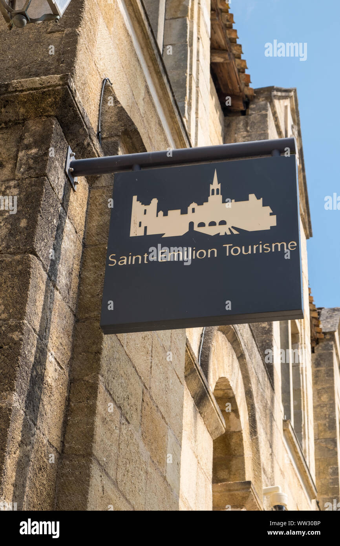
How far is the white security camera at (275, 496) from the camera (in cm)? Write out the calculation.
Opposite edges: (269, 486), (284, 510)
True span ≈ 24.3 cm
Span in the image = sqrt((284 - 269)^2 + (510 - 486)^2) = 28 px
Focal length ≈ 760 px
Depth = focal length * true span / span in the image = 760 * 24.3 / 28 = 659.6 cm
